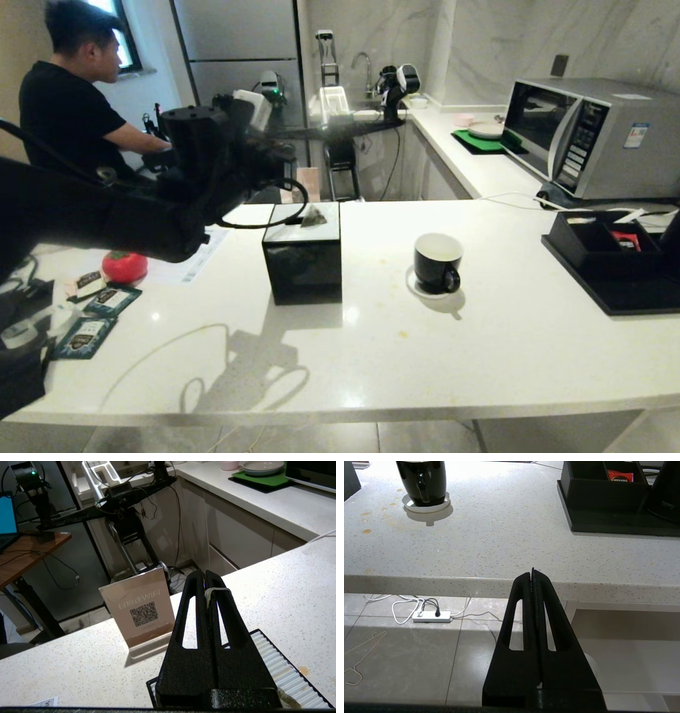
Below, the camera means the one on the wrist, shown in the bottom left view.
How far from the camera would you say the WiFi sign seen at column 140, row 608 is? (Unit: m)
About 0.397 metres
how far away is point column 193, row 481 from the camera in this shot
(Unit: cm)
About 132.1 centimetres
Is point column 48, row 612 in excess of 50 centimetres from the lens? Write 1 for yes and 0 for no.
1
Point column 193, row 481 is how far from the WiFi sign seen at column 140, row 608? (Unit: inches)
About 45.1 inches
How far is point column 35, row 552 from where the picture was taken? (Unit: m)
About 0.977 metres
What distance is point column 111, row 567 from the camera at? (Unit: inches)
About 67.4 inches
